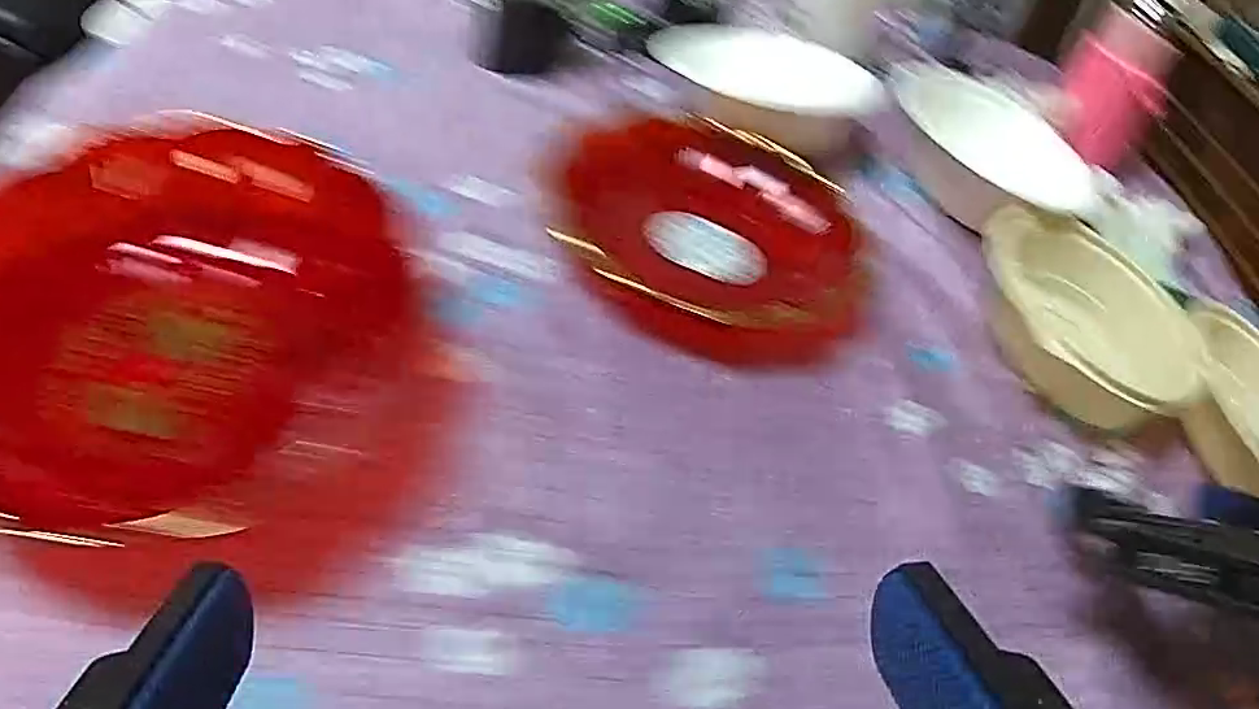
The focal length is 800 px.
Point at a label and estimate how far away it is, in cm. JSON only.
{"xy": [684, 238], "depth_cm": 38.5}
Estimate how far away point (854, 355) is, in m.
0.350
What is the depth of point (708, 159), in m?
0.414
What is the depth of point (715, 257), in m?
0.378
